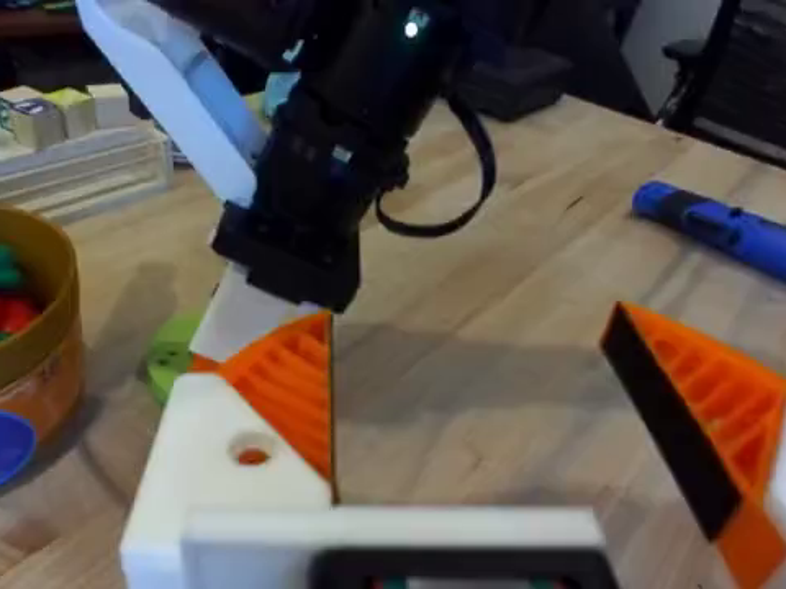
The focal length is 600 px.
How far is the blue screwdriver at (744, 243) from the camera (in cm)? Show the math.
Physical size: about 4.4 cm
Edges: (739, 259), (755, 214)
Size in the image = sqrt((755 - 739)^2 + (259 - 214)^2) = 48 px
Depth = focal length * physical size / size in the image = 600 * 4.4 / 48 = 55.0 cm
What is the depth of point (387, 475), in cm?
33.9
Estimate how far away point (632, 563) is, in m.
0.311
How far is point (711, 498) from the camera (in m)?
0.115
